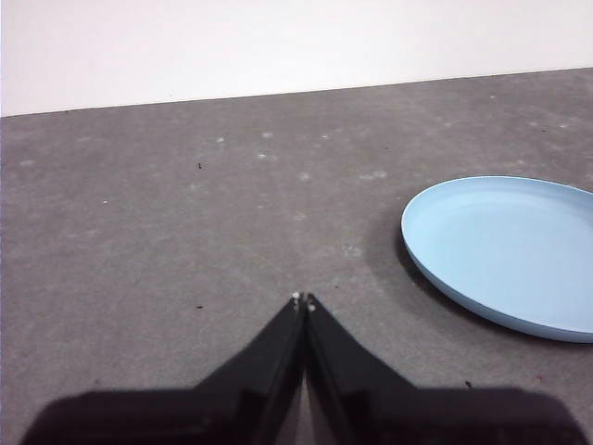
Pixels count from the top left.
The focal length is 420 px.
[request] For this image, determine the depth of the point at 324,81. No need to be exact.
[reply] About 78 cm.
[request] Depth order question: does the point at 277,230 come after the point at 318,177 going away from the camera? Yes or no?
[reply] No.
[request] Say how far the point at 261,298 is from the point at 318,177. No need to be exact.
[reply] About 21 cm.
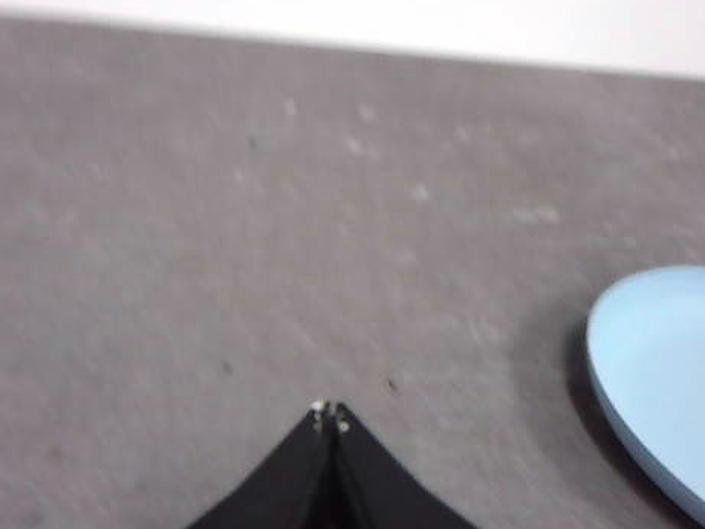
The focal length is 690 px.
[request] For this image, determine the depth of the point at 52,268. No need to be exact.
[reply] About 35 cm.
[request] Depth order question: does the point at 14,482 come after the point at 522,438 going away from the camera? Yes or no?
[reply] No.
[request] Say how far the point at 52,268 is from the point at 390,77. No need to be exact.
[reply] About 42 cm.
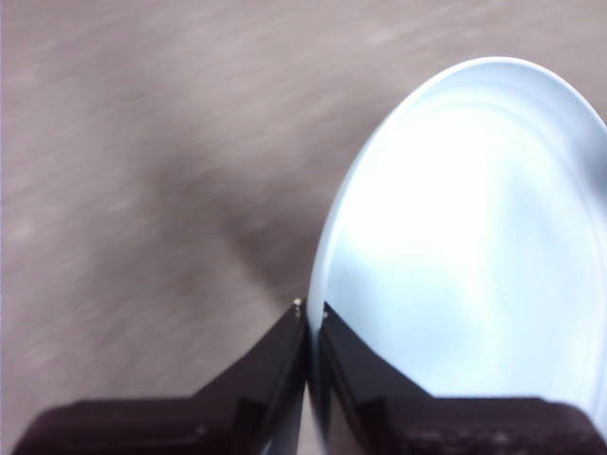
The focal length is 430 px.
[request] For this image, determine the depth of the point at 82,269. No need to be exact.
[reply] About 30 cm.
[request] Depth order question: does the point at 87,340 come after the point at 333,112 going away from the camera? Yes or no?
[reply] No.
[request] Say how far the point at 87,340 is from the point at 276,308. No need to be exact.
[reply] About 13 cm.
